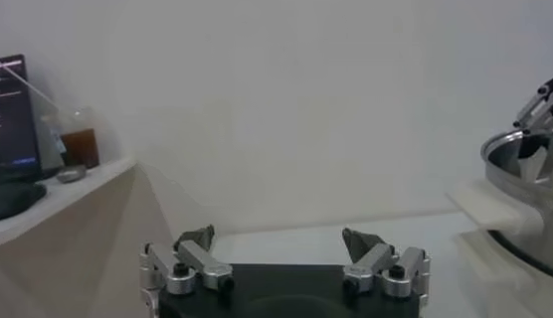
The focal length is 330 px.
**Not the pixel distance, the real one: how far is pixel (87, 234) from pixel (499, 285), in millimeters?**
825 millimeters.

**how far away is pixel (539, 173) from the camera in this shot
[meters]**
0.399 meters.

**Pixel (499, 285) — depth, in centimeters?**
30.5 centimeters.

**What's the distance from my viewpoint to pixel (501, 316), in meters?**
0.360 meters.

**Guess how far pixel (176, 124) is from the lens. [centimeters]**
69.4 centimeters.

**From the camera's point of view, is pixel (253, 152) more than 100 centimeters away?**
No.

